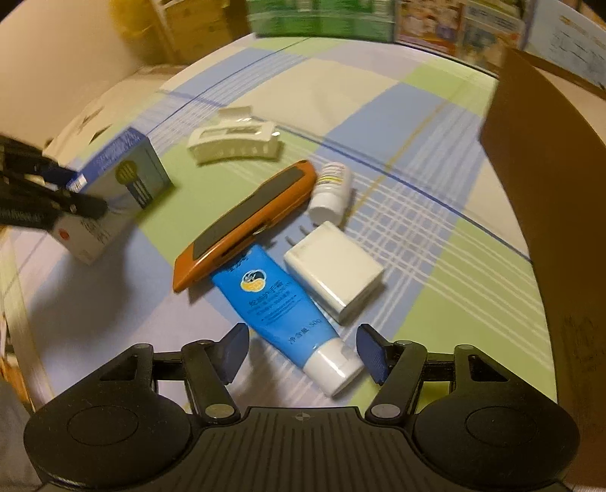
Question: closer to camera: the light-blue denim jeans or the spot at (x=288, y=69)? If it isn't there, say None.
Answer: None

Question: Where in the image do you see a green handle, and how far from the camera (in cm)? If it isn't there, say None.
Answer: None

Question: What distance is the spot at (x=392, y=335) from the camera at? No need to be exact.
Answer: About 16 cm

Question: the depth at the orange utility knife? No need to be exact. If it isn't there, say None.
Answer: About 19 cm

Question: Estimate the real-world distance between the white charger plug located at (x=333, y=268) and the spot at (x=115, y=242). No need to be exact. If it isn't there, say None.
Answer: About 20 cm

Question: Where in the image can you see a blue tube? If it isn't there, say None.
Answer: (x=276, y=302)

